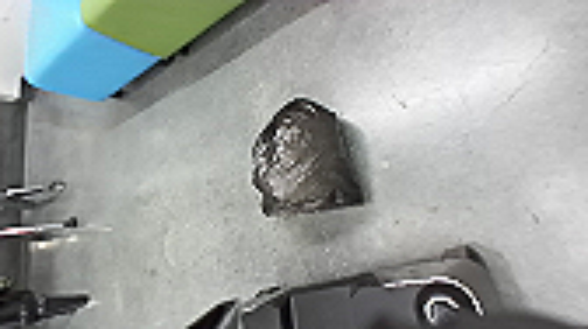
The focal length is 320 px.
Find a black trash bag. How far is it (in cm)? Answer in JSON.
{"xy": [306, 183], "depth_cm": 83.7}
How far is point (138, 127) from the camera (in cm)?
169.1
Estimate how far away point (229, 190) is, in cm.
125.5
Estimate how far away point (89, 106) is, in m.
2.06
